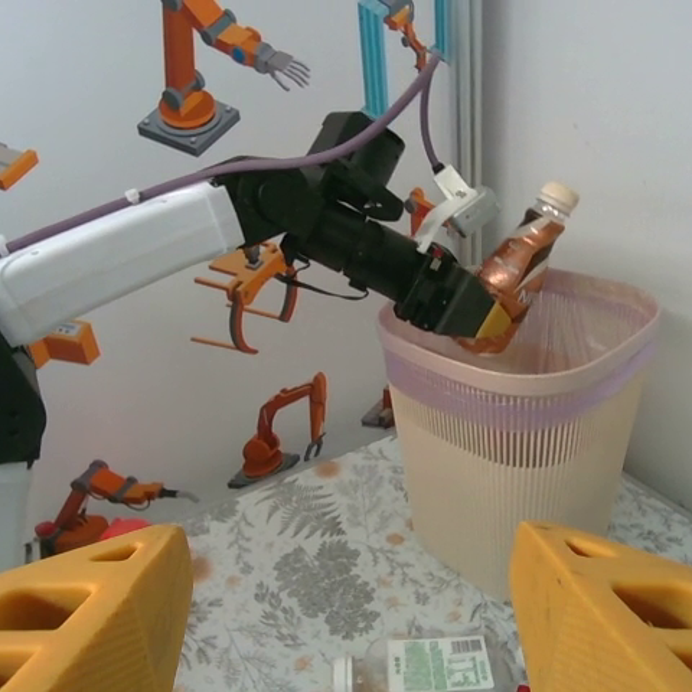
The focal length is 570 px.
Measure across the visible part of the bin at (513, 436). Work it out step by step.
True size ~ 24.3 cm
Edges: (402, 457), (635, 415)
Size in pixels = sqrt((635 - 402)**2 + (457 - 415)**2) = 237 px
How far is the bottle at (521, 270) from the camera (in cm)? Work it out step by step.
True size ~ 5.3 cm
Edges: (493, 254), (543, 283)
Size in pixels = sqrt((543 - 493)**2 + (283 - 254)**2) = 58 px
Distance from the camera = focal length * true size / size in pixels = 570 * 5.3 / 58 = 52.1 cm
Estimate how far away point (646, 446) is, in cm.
79.2
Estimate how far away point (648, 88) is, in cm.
65.7
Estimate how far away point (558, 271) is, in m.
0.667
